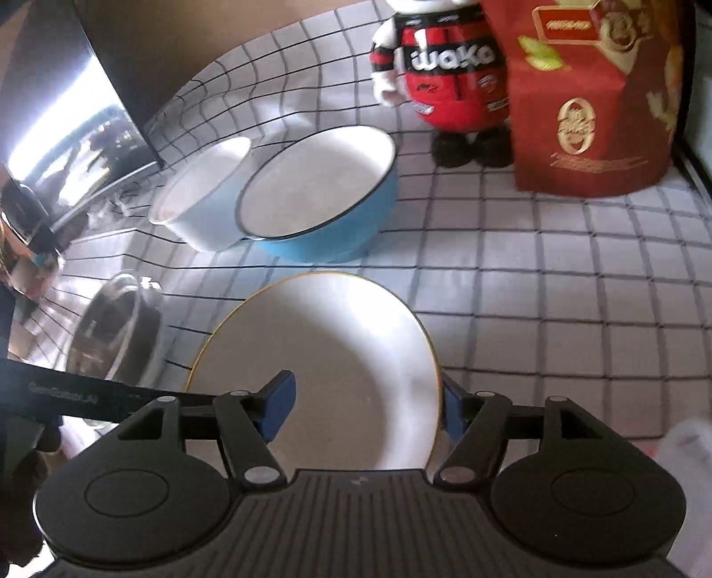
what is distance between the dark screen at [111, 110] and point [209, 134]
Report lengths in cm. Roughly is fine. Reply in plain English.
=> The distance is about 17cm.
How far from the camera would you say the steel bowl at [115, 329] is (cm)? Roughly is fine. Reply in plain English.
=> About 33cm.
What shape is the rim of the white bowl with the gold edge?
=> Its rim is round.
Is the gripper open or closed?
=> The gripper is open, with a clear gap between its fingers.
From this vantage point, how far off is the red snack bag at [588, 97] (cm)? Roughly is fine. Reply in plain English.
=> It's about 16cm away.
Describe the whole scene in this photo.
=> Several bowls, including white and blue ones, sit on a white cloth with a dark grid pattern. Behind them stand a red and black figure and a red bag, and a dark shiny panel is at the upper left. A black gripper with blue finger pads reaches in from the bottom.
